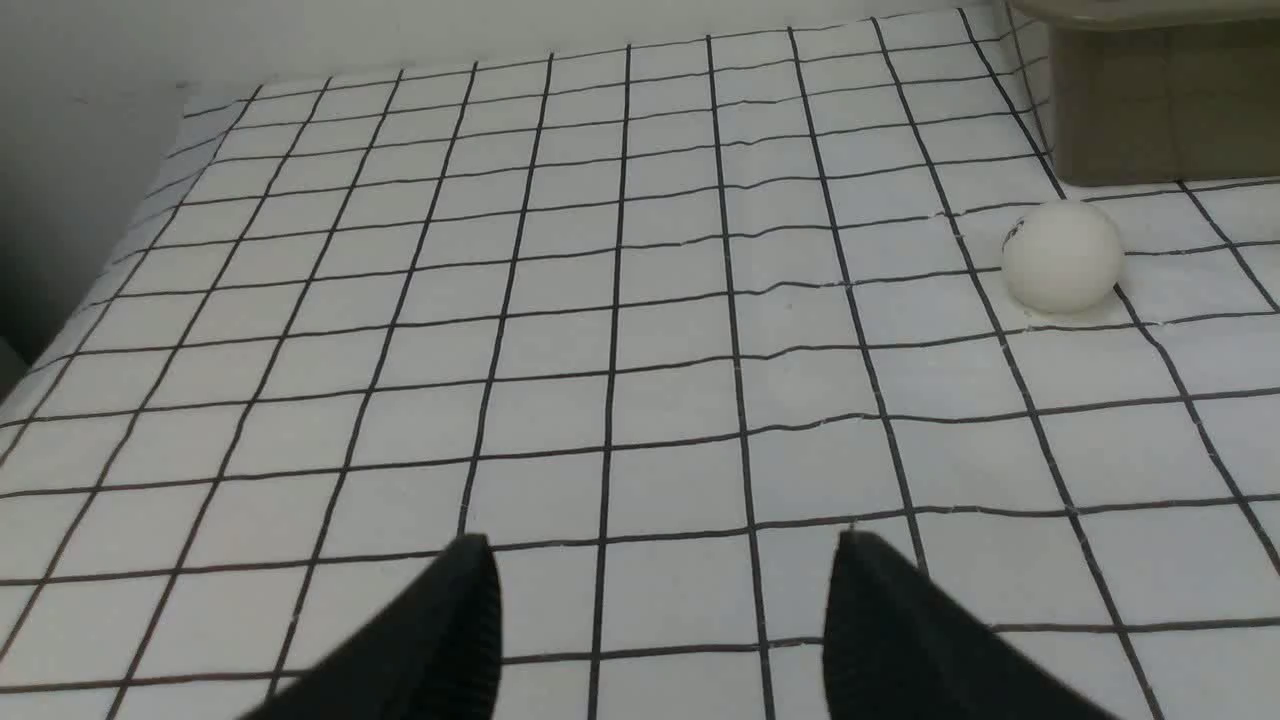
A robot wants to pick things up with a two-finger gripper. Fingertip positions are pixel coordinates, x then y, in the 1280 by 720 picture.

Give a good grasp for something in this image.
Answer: [[988, 296], [1124, 267]]

